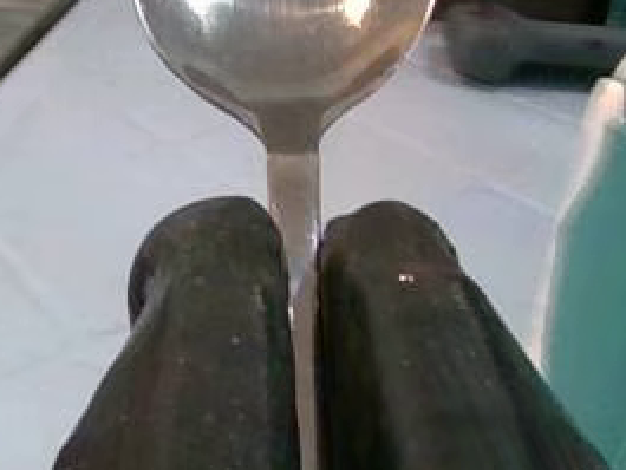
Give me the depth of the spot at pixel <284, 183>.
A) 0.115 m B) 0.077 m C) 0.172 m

A

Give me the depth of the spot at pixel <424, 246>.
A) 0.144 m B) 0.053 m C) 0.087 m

C

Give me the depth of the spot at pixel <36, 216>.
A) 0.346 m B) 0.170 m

A

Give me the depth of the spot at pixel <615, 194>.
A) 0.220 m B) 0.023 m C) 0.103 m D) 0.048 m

A

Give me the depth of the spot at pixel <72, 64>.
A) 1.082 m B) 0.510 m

B

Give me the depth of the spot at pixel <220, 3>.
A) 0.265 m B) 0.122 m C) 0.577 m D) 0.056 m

B

